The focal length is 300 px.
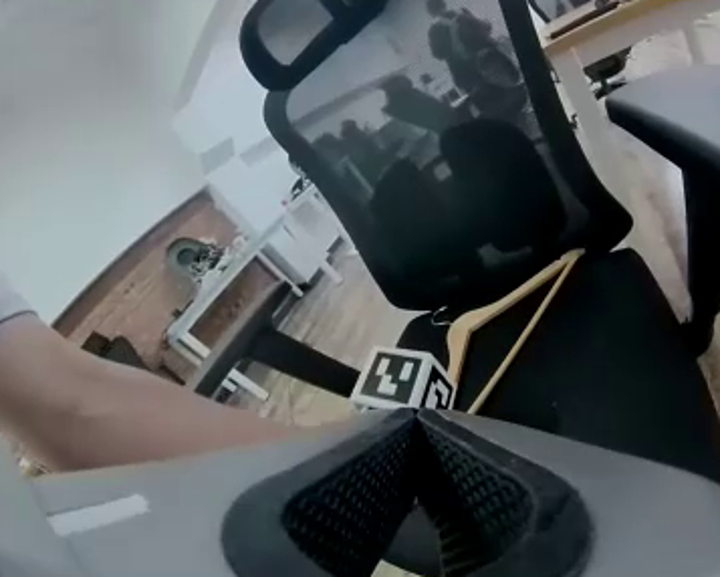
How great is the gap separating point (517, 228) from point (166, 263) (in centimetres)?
279.0

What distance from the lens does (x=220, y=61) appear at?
2.73 metres

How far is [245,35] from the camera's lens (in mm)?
437

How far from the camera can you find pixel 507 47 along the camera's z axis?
12.04 inches

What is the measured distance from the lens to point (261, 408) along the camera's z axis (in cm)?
203.1

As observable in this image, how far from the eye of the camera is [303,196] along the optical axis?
2887mm

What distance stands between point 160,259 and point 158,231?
24.7cm

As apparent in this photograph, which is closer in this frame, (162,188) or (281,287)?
(281,287)

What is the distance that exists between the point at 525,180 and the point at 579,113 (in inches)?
10.55

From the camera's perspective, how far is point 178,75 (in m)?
1.98

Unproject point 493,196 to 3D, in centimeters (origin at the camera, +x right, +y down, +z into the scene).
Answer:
(20.9, -14.5, 43.6)

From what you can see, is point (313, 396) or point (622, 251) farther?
point (313, 396)

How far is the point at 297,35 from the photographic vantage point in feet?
1.38

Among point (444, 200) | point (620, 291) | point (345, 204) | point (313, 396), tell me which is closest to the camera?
point (620, 291)

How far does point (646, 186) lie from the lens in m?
0.88

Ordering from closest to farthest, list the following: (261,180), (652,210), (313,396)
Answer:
(652,210), (313,396), (261,180)

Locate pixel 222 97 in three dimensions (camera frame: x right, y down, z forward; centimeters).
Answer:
(-147.3, -188.8, 272.4)

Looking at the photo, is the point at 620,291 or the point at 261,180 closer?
the point at 620,291

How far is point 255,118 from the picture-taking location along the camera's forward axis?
2972 millimetres

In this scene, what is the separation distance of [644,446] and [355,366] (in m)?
1.44

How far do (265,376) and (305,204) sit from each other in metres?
1.79

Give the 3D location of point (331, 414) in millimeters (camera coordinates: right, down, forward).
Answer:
(-148, 618, 1482)

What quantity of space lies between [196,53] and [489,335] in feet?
8.73
